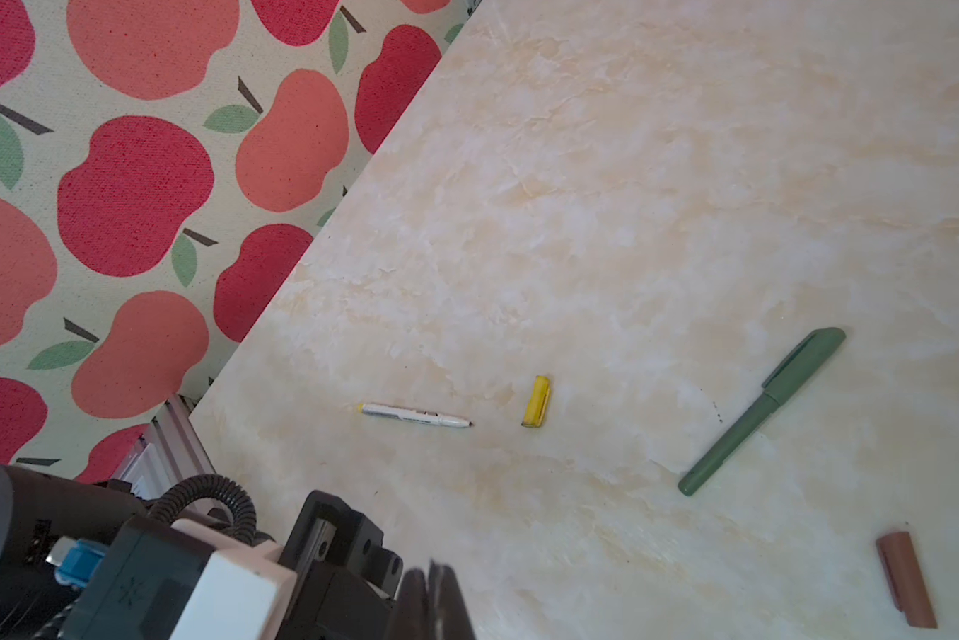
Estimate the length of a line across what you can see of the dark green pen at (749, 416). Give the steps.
Actual size ≈ 14.0 cm
Endpoints: (679, 489), (835, 328)
Size in the image = sqrt((835 - 679)^2 + (489 - 328)^2) = 224 px
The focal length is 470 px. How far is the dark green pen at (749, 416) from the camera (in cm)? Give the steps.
Depth = focal length * actual size / size in the image = 470 * 14.0 / 224 = 29.4 cm
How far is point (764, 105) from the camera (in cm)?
40.0
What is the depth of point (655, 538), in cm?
31.8
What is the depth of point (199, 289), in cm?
64.9
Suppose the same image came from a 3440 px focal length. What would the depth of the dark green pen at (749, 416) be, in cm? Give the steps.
Depth = focal length * actual size / size in the image = 3440 * 14.0 / 224 = 215.0 cm
